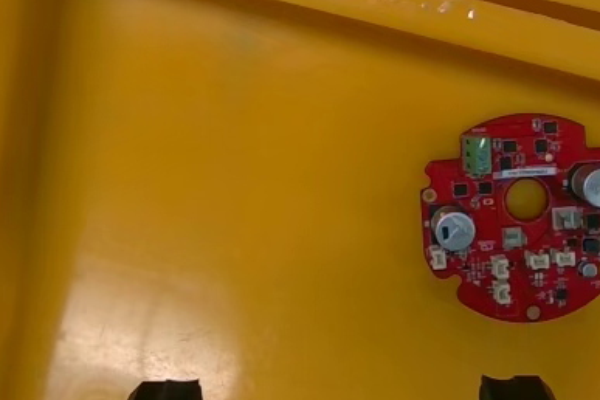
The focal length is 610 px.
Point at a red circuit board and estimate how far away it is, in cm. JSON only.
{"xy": [557, 261], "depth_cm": 26.3}
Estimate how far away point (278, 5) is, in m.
0.25
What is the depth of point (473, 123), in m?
0.26
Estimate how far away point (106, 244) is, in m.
0.28
